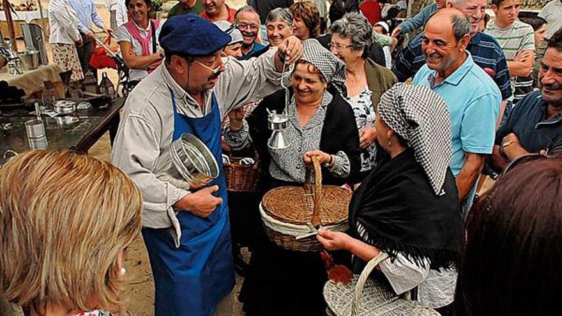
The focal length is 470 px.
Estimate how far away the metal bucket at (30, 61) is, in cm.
575.0
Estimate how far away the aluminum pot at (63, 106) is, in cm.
396.1
